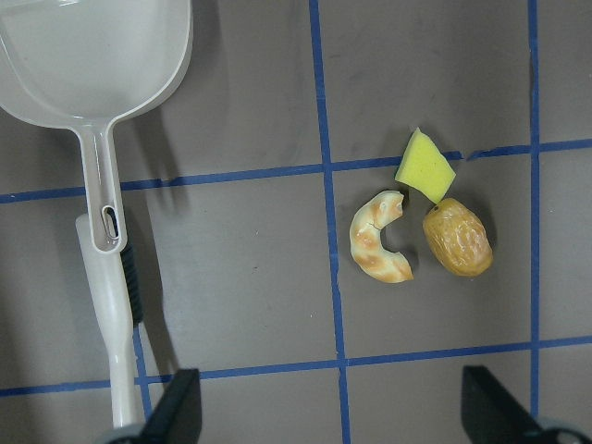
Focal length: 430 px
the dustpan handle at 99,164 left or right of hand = left
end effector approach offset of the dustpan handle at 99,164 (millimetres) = 263
